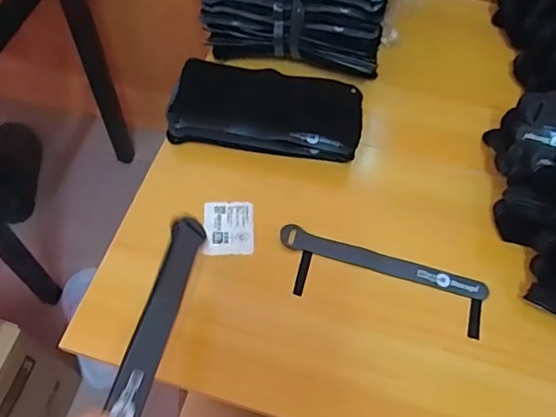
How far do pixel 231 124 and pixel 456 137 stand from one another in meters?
0.258

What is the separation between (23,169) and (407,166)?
0.879m

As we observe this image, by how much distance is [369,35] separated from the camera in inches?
21.78

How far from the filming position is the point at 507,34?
2.126 feet

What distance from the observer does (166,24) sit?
94.1cm

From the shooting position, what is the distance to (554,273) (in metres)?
0.464

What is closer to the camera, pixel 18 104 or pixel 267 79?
pixel 267 79

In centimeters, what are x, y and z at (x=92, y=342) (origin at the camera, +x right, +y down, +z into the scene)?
(-16.6, 12.0, 44.8)

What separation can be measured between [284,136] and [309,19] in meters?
0.140

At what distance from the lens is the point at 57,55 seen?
1.158 metres

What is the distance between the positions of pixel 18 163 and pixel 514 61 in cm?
99.3

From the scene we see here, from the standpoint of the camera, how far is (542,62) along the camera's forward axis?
57.8cm

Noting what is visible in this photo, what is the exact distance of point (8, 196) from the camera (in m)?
1.060

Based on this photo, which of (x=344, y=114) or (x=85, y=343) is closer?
(x=85, y=343)

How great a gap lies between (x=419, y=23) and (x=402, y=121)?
15.9cm

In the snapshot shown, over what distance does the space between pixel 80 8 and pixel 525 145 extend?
686 mm

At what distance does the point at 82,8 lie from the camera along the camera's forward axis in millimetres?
804

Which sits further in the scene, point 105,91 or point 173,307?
point 105,91

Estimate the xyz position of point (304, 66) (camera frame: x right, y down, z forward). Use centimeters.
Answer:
(3.2, -17.3, 61.4)

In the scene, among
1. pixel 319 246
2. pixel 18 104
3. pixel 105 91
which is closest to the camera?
pixel 319 246

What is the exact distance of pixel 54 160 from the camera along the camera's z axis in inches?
46.44

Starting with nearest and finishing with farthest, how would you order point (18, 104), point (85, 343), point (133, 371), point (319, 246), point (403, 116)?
point (133, 371), point (85, 343), point (319, 246), point (403, 116), point (18, 104)

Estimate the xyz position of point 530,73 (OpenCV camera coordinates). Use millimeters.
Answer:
(292, -156, 590)
